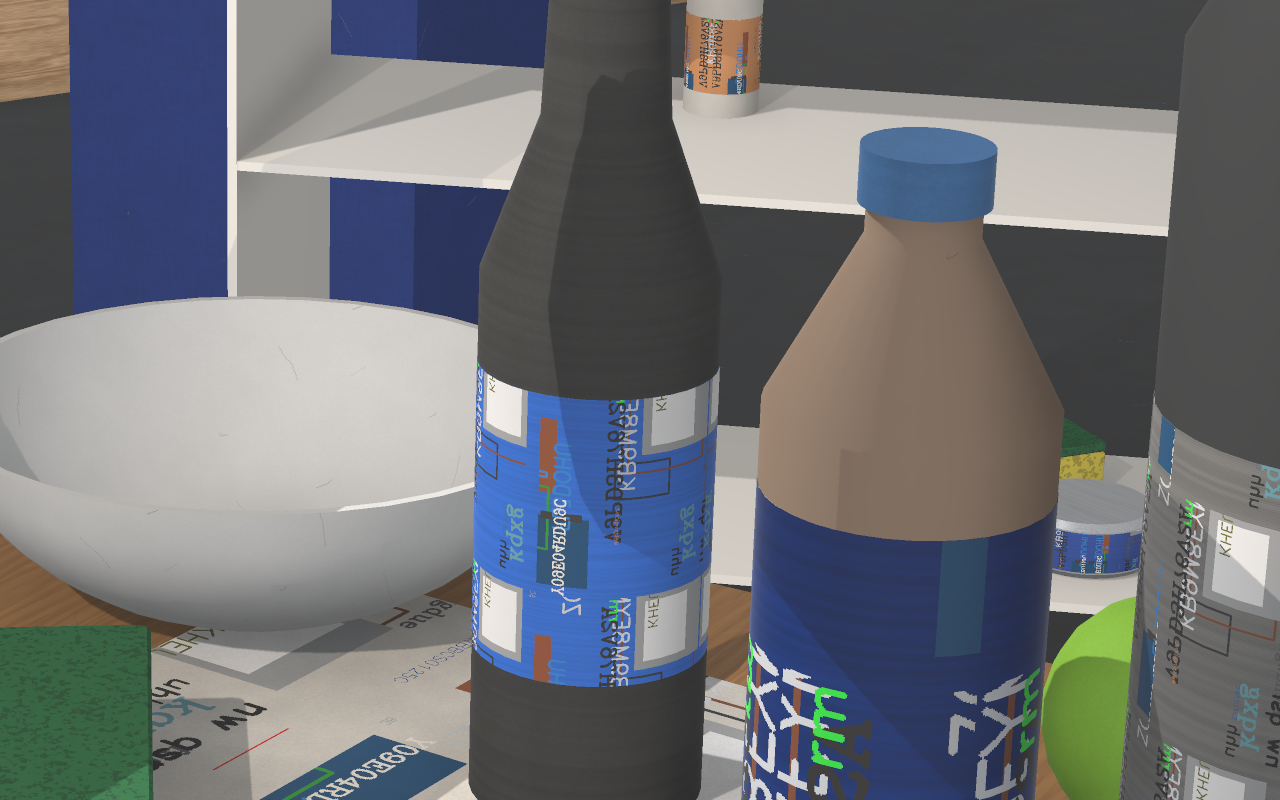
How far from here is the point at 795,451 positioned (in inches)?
31.64

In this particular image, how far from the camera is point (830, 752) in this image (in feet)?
2.683

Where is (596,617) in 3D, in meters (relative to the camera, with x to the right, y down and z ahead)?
(-0.011, 0.053, 0.901)

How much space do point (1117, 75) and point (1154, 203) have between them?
2.234 meters

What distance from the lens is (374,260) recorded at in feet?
10.253

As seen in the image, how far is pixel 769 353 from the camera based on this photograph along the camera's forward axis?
10.917 feet

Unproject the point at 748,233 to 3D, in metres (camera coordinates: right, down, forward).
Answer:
(0.108, -0.166, 3.677)

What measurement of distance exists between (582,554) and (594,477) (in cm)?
2.0

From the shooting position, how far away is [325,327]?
3.731ft

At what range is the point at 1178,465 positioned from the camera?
761 millimetres

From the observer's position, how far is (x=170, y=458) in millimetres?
1118

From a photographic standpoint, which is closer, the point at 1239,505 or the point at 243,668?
the point at 1239,505

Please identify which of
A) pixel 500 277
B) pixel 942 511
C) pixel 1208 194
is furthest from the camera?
pixel 500 277

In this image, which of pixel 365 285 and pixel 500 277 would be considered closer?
pixel 500 277

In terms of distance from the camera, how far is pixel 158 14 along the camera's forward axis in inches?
124.46

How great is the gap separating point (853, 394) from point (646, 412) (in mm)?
101

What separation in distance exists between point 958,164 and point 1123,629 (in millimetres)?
169
